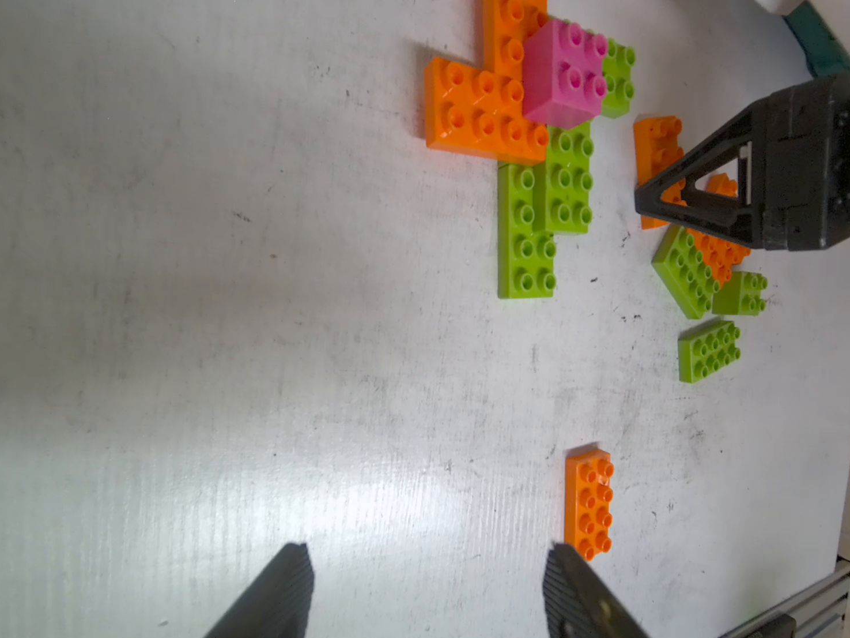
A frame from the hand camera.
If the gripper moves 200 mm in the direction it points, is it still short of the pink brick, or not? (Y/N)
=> N
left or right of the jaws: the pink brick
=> right
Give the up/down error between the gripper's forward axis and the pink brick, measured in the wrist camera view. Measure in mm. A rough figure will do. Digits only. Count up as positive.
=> +111
